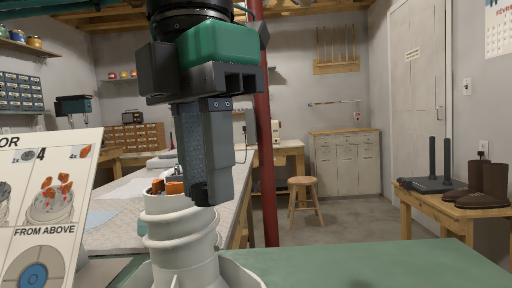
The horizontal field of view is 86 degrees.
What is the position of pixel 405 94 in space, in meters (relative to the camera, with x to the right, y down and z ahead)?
(1.426, -0.472, 2.637)

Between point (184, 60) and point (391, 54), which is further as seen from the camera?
point (391, 54)

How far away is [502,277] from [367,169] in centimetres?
307.5

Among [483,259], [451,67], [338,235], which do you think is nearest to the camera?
[483,259]

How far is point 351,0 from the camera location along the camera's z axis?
322.4 centimetres

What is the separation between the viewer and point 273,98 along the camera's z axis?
3640 mm

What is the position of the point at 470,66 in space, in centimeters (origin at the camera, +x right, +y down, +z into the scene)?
(141.2, -51.0, 182.0)

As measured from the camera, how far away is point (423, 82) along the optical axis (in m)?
2.33

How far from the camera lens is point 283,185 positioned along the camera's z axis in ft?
10.73

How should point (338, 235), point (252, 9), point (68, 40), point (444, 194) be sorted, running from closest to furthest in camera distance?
point (252, 9), point (444, 194), point (338, 235), point (68, 40)

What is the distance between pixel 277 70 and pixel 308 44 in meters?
0.51

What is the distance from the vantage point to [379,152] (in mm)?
3311

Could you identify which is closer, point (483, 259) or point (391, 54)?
point (483, 259)

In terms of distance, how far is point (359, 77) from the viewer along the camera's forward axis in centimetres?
357.2

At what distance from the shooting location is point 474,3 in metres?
1.75

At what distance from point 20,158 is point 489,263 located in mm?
795

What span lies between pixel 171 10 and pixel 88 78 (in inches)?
157.92

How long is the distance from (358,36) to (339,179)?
1830 millimetres

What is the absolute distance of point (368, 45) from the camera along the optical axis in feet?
11.57

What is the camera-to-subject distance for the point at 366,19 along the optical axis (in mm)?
3494

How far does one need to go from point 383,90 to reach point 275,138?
135.6cm

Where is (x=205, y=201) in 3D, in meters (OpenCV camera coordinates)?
(-0.041, 0.047, 0.227)

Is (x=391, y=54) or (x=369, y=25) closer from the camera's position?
(x=391, y=54)
